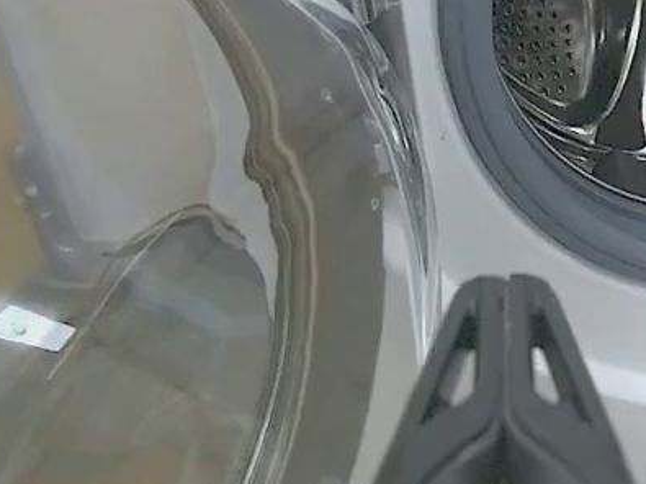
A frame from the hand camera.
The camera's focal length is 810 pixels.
point column 560, row 71 depth from viewpoint: 31 inches.
camera-to-point column 545, row 229 distance: 19 inches.
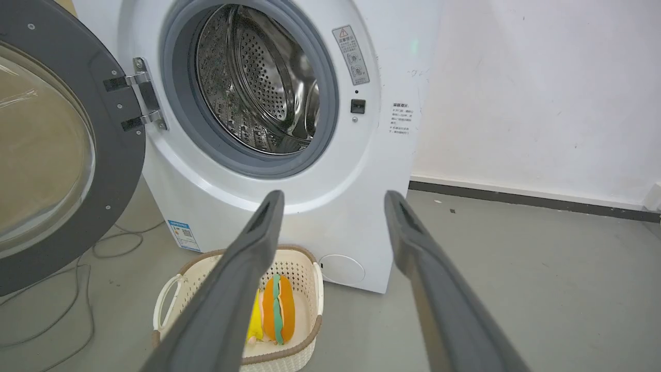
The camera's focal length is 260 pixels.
point column 320, row 338 depth from viewpoint: 22 inches.
camera-to-point column 106, row 103 distance: 17 inches.
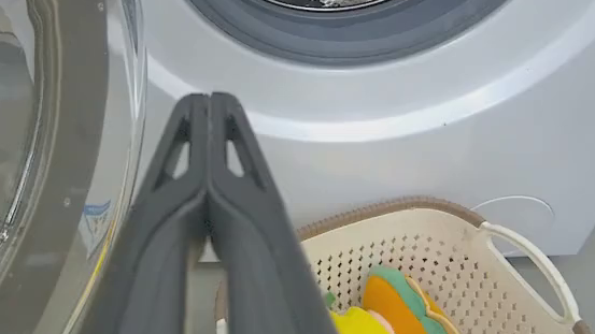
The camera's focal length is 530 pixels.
point column 423, row 193 depth from viewpoint: 24 inches.
camera-to-point column 426, row 136 distance: 22 inches.
